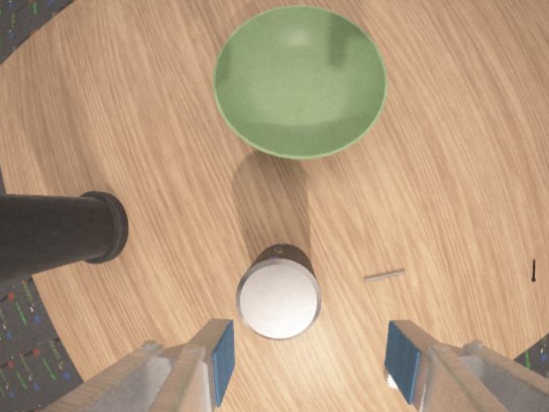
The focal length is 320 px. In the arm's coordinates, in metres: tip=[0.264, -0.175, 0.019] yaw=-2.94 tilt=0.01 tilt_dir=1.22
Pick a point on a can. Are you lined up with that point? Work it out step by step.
Can: at (280, 294)
Spot straight below the gripper: (303, 289)
Gap right in the picture ≈ -0.018 m
Gap up in the picture ≈ -0.003 m
Picture right, in the arm's axes = (cos(yaw), sin(yaw)) = (cos(-2.94), sin(-2.94)) = (-0.980, -0.200)
Picture up, in the arm's axes = (-sin(yaw), cos(yaw)) = (0.200, -0.980)
Move = gap right × picture right + gap up × picture up = -0.018 × (-0.980, -0.200) + (-0.003) × (0.200, -0.980) = (0.017, 0.007) m
Target = tip + move = (0.264, -0.175) + (0.017, 0.007) = (0.281, -0.168) m
Length of the move = √(0.017² + 0.007²) = 0.018 m
Lined up (within 0.02 m)? 0.018 < 0.02, so yes
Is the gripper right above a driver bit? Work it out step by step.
Driver bit: at (385, 276)
Spot straight below the gripper: (303, 289)
Gap right in the picture ≈ 0.097 m
Gap up in the picture ≈ -0.014 m (measured in the arm's xy plane; from this camera angle, the point appears above the landing spot)
Picture right, in the arm's axes = (cos(yaw), sin(yaw)) = (cos(-2.94), sin(-2.94)) = (-0.980, -0.200)
Picture up, in the arm's axes = (-sin(yaw), cos(yaw)) = (0.200, -0.980)
Move = gap right × picture right + gap up × picture up = 0.097 × (-0.980, -0.200) + (-0.014) × (0.200, -0.980) = (-0.098, -0.006) m
Target = tip + move = (0.264, -0.175) + (-0.098, -0.006) = (0.166, -0.181) m
Length of the move = √((-0.098)² + (-0.006)²) = 0.098 m
Lined up (within 0.02 m)? 0.098 ≥ 0.02, so no
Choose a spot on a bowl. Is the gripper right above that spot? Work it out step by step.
Bowl: at (300, 82)
Spot straight below the gripper: (303, 289)
Gap right in the picture ≈ -0.002 m
Gap up in the picture ≈ 0.208 m
Picture right, in the arm's axes = (cos(yaw), sin(yaw)) = (cos(-2.94), sin(-2.94)) = (-0.980, -0.200)
Picture up, in the arm's axes = (-sin(yaw), cos(yaw)) = (0.200, -0.980)
Move = gap right × picture right + gap up × picture up = -0.002 × (-0.980, -0.200) + 0.208 × (0.200, -0.980) = (0.044, -0.203) m
Target = tip + move = (0.264, -0.175) + (0.044, -0.203) = (0.308, -0.378) m
Length of the move = √(0.044² + (-0.203)²) = 0.208 m
Lined up (within 0.02 m)? 0.208 ≥ 0.02, so no
